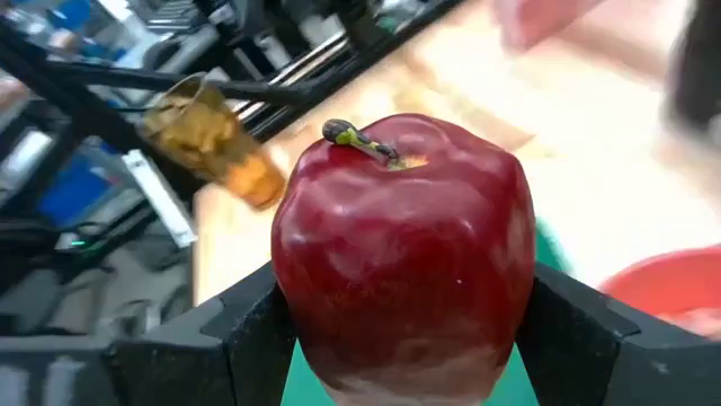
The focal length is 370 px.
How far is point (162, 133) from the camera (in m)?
0.38
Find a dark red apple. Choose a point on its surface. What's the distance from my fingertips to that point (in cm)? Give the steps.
Where the fingertips would meet: at (399, 267), depth ≈ 10.9 cm
Dark red apple: at (403, 223), depth ≈ 6.7 cm
Ahead = object depth - fingertip depth = 6.7 - 10.9 = -4.2 cm
Right of the fingertips ≈ -0.3 cm
Down from the fingertips ≈ -1.5 cm
Distance = √(ahead² + right² + down²) = √((-4.2)² + (-0.3)² + (-1.5)²) = 4.5 cm
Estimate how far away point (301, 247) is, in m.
0.07
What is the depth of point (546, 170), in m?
0.32
